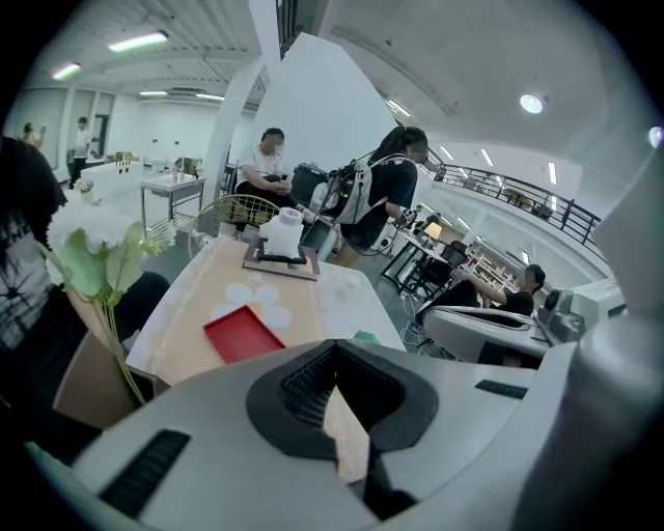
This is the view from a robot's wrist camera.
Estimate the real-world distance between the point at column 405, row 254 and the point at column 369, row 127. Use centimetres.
I'd say 256.7 cm.
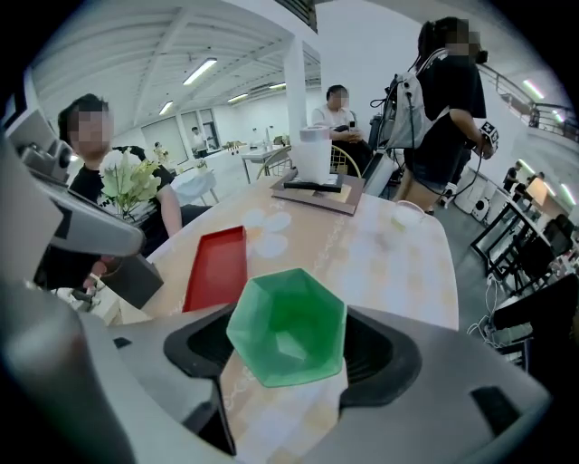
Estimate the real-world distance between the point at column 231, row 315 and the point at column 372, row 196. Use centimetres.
I'd say 42.1 cm.
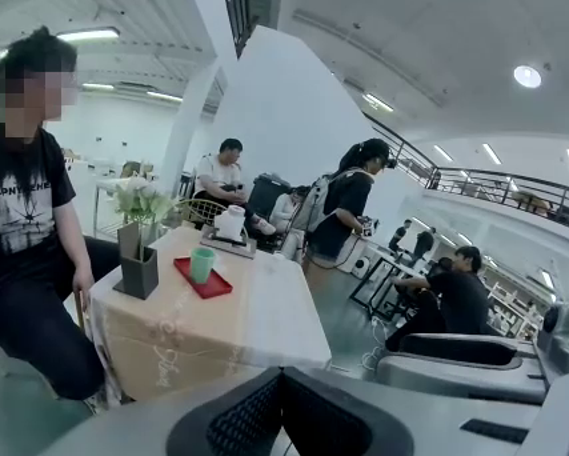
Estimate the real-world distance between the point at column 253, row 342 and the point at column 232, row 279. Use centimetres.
I'd say 26.6 cm.
